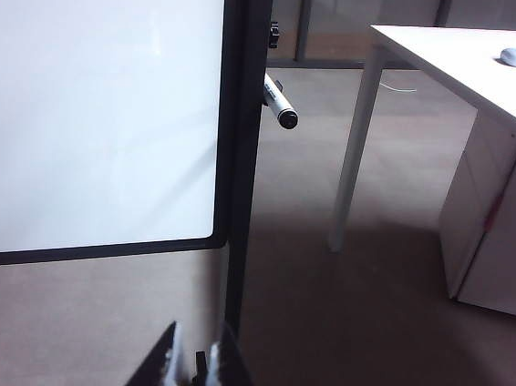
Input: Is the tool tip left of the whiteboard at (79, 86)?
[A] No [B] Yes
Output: A
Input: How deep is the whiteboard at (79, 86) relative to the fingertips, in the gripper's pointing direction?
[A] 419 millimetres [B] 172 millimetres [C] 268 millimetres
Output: C
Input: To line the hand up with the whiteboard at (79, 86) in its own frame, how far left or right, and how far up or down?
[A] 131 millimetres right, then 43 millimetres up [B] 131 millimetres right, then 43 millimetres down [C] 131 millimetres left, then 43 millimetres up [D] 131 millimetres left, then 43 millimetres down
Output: D
